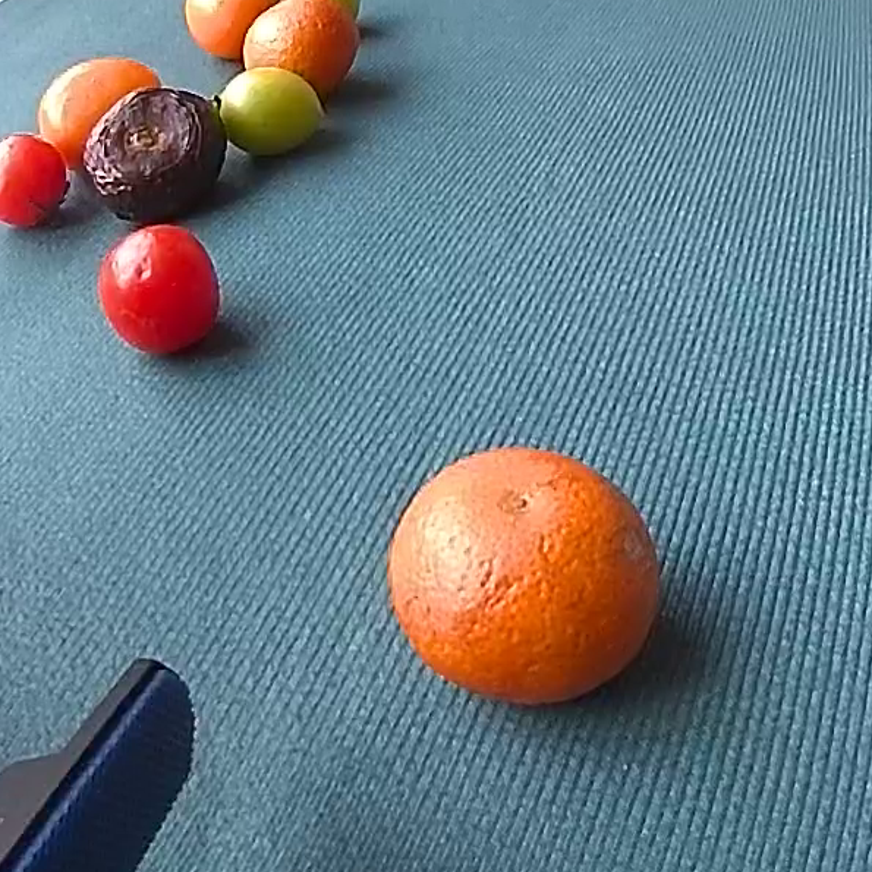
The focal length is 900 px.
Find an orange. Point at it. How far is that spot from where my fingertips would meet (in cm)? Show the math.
Where the fingertips would meet: pixel (562, 653), depth ~ 12.9 cm
Orange: pixel (526, 573), depth ~ 12.0 cm
Forward = object depth - fingertip depth = 12.0 - 12.9 = -0.9 cm
Right of the fingertips ~ -0.5 cm
Down from the fingertips ~ -1.4 cm
Distance = sqrt(forward**2 + right**2 + down**2) = sqrt((-0.9)**2 + (-0.5)**2 + (-1.4)**2) = 1.7 cm
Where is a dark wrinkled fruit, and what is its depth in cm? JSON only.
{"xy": [151, 156], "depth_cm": 22.7}
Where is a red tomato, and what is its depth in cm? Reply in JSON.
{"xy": [160, 295], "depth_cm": 18.4}
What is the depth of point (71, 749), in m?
0.08
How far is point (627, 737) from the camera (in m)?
0.13
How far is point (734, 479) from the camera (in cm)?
16.7
